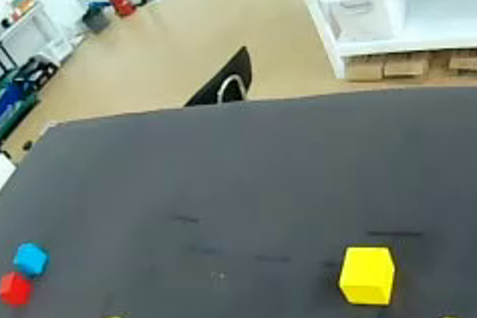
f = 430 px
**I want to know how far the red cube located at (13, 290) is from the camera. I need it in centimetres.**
43.0 centimetres

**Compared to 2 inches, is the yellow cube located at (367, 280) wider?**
no

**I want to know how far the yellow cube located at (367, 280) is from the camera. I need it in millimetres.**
275 millimetres

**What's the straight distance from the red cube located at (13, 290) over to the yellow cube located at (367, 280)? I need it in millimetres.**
433 millimetres

